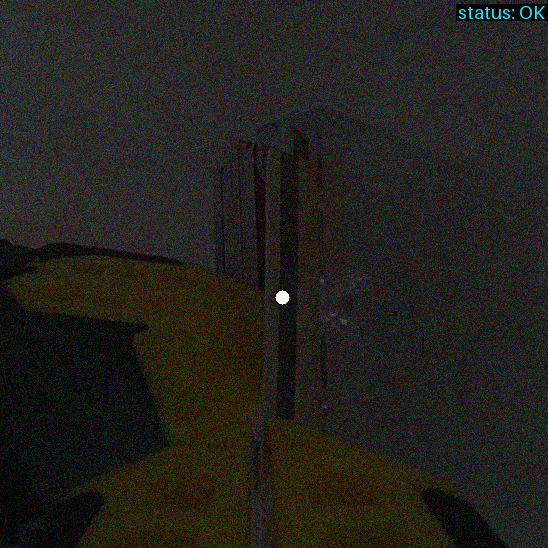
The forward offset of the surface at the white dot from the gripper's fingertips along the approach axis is 1.3 cm.
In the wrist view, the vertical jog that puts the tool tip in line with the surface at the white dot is 2.8 cm up.
